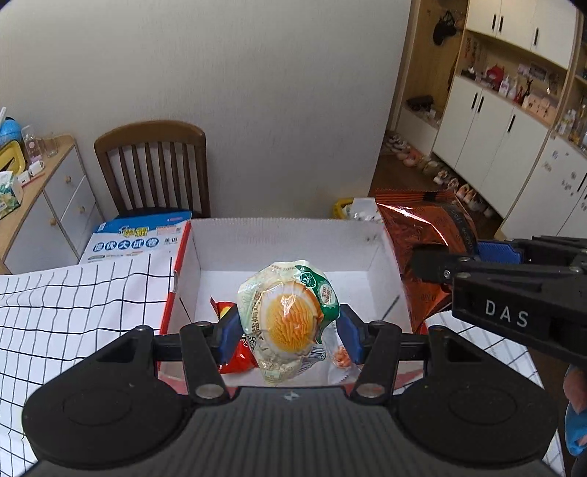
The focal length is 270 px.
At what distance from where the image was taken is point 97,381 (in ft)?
0.173

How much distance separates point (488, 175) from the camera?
1697mm

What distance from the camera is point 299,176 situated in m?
1.196

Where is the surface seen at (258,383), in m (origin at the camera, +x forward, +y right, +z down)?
(0.308, -0.039, 0.173)

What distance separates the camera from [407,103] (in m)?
2.455

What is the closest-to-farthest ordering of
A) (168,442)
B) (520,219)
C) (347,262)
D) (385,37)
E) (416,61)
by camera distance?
(168,442) < (347,262) < (385,37) < (520,219) < (416,61)

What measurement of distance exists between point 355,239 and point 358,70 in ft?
2.768

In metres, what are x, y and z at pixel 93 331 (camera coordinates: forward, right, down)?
(0.317, -0.294, 0.129)

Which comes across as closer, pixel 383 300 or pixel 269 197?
pixel 383 300

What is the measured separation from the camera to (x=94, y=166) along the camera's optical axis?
851 mm

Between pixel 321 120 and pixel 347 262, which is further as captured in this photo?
pixel 321 120

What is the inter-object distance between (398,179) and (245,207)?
1531 mm

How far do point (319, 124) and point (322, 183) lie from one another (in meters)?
0.300

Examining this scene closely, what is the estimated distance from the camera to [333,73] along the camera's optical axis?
880 mm

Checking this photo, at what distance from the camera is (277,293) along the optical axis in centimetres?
12.7

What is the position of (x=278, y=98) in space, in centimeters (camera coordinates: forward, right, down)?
(90.8, -4.4, -53.8)

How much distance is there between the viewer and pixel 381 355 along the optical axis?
0.251 ft

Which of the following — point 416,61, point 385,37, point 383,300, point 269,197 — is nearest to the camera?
point 383,300

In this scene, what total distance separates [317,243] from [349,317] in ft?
0.911

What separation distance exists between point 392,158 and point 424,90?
95.9cm

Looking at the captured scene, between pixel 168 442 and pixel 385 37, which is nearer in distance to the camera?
pixel 168 442

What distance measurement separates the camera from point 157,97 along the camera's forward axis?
771 mm

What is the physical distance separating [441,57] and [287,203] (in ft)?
8.115
